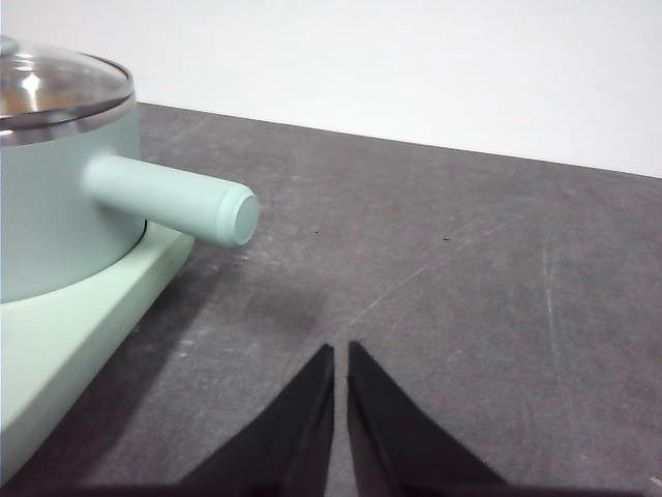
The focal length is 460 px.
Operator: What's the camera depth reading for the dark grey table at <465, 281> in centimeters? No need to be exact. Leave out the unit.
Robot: 40
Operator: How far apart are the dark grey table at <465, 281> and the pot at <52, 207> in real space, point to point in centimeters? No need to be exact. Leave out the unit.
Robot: 30
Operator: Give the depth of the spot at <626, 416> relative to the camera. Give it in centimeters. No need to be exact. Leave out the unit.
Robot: 29
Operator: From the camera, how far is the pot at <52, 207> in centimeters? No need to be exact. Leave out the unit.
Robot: 22
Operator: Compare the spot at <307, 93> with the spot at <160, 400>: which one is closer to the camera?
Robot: spot at <160, 400>
